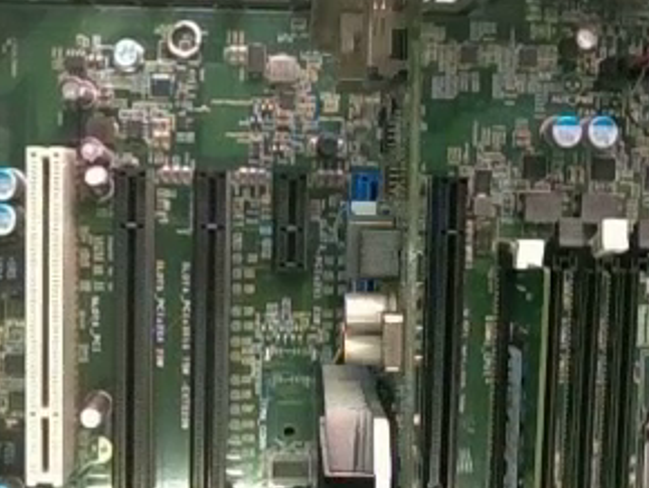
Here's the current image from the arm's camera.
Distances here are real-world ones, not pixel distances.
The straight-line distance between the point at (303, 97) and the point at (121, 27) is 2in.
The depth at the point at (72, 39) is 9in.
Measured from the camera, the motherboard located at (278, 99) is 9in away.
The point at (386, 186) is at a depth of 9in.
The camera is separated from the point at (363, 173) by 9in.
